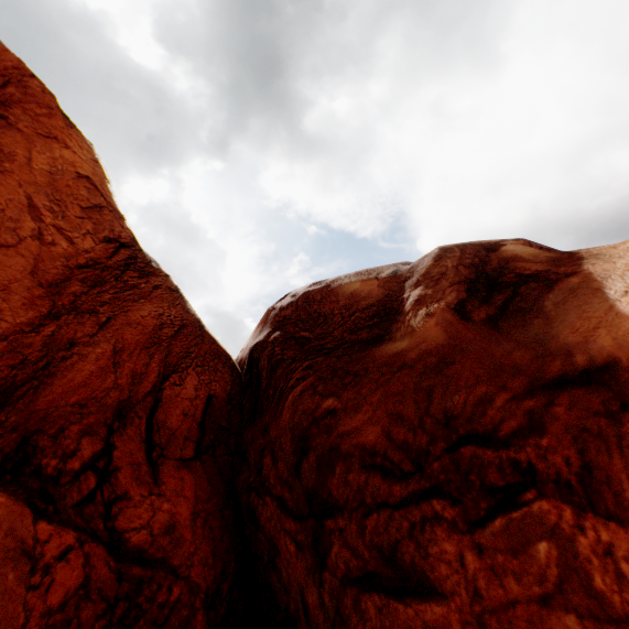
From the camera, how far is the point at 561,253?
8658 millimetres

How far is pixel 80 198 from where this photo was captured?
31.5ft

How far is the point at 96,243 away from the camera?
9.51 metres

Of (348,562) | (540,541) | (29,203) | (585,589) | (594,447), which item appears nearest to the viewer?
(585,589)

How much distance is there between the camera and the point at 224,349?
493 inches

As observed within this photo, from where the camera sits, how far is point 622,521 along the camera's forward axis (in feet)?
15.3

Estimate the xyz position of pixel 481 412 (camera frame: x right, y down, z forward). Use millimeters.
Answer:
(2998, 1762, 6407)

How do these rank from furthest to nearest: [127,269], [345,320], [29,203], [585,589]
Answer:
[345,320]
[127,269]
[29,203]
[585,589]

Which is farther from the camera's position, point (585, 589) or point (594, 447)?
point (594, 447)

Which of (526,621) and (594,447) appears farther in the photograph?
(594,447)

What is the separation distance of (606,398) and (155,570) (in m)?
9.06

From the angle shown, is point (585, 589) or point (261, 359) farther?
point (261, 359)

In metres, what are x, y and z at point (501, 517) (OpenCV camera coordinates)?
(2.85, 3.10, 5.47)

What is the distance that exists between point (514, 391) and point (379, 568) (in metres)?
4.06

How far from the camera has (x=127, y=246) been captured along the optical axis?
10460 millimetres

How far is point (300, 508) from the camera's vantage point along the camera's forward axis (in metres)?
8.41

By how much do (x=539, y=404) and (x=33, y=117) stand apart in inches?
538

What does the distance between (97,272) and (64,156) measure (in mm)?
3440

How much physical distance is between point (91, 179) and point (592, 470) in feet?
42.8

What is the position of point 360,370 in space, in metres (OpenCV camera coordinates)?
(1.19, 1.46, 9.21)

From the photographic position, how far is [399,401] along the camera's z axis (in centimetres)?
773

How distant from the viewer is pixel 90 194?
9.80 meters

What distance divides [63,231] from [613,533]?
12163mm
